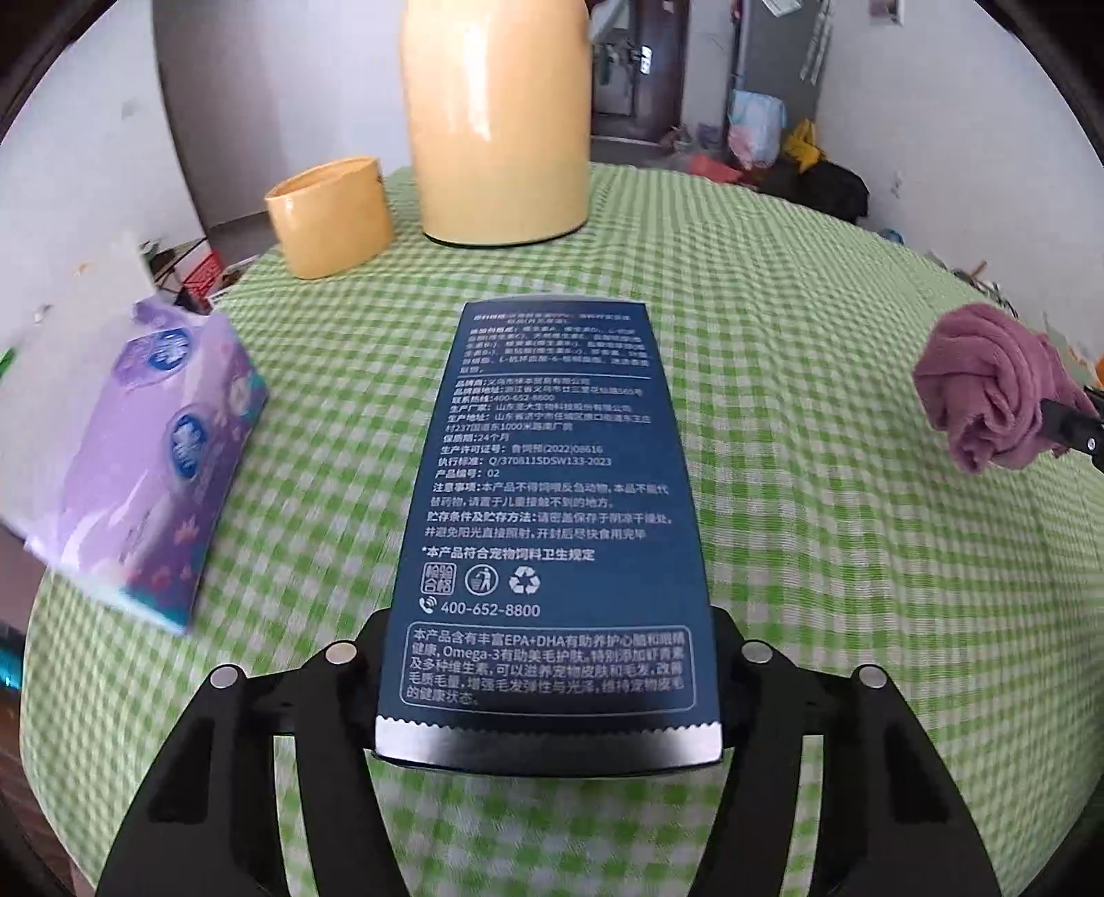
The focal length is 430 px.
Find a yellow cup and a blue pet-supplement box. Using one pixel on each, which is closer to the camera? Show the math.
Yellow cup: at (331, 217), depth ≈ 23.9 cm
Blue pet-supplement box: at (552, 510), depth ≈ 9.0 cm
Depths: 9.0 < 23.9
Answer: blue pet-supplement box
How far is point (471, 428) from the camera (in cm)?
10.5
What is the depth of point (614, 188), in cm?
37.5
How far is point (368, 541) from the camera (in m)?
0.151
